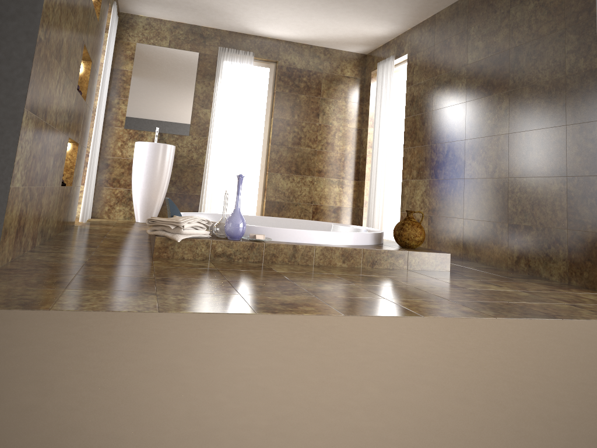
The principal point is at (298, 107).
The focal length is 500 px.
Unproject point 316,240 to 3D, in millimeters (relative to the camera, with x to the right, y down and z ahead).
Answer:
(123, 886, 3384)

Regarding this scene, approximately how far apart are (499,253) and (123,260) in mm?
2872

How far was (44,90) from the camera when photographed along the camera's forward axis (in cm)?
267

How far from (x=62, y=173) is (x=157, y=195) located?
7.13ft

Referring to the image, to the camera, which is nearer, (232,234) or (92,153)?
(232,234)

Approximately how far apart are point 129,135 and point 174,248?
3.37m

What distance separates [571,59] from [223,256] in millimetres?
2748

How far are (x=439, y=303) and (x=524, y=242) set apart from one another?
1.83 meters

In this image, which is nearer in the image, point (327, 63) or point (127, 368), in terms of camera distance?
point (127, 368)

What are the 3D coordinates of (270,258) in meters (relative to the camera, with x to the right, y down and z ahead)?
(-0.17, 0.94, 3.15)

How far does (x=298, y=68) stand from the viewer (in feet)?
22.4

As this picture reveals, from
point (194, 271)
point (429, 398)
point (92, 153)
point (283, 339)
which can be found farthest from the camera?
point (92, 153)

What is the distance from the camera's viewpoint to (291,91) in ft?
22.1

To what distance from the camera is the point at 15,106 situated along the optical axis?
2.30 meters

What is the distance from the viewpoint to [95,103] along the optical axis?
5815mm

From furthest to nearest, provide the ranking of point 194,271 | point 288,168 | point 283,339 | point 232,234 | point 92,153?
point 288,168, point 92,153, point 232,234, point 194,271, point 283,339

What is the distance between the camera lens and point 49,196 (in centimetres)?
321

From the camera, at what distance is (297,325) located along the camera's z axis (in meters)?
1.66

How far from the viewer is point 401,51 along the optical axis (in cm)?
611

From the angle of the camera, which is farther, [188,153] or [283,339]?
[188,153]

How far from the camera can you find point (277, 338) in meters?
1.50

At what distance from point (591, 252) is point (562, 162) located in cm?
63

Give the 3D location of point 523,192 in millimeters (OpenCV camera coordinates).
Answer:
(1720, 646, 3846)
